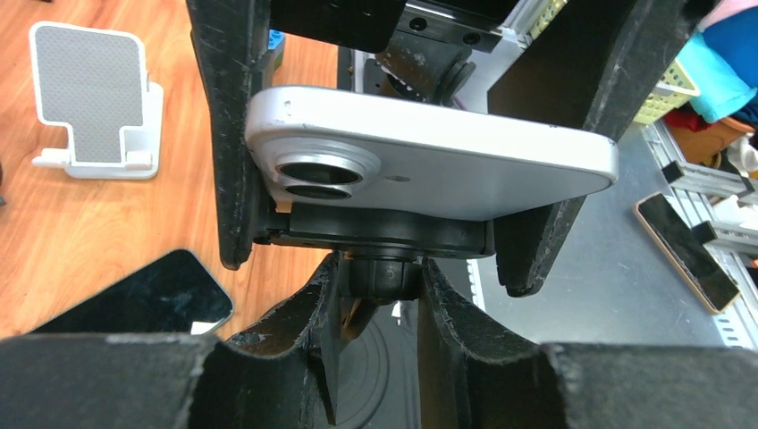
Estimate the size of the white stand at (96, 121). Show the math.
Real size ~ 10.8 cm
Edges: (96, 29), (96, 178)
Size in the image = 178 - 29 = 149 px
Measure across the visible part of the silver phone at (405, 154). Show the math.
Real size ~ 6.6 cm
Edges: (245, 140), (617, 174)
Size in the image = sqrt((617 - 245)**2 + (174 - 140)**2) = 374 px
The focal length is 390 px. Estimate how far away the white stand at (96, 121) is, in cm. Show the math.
Distance from the camera = focal length * real size / size in the image = 390 * 10.8 / 149 = 28.3 cm
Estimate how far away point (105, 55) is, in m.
0.270
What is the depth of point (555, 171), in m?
0.068
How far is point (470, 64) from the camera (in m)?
0.350
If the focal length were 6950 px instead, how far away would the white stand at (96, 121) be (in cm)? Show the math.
Distance from the camera = focal length * real size / size in the image = 6950 * 10.8 / 149 = 503.8 cm
